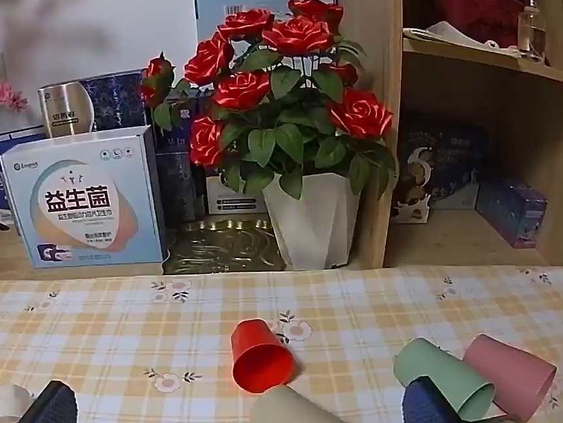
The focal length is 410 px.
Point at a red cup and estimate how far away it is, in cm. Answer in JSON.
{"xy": [264, 363], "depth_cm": 45.4}
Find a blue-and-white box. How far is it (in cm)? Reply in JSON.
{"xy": [84, 196], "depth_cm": 66.2}
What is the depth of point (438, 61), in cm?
75.1
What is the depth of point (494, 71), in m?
0.743
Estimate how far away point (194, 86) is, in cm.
70.9
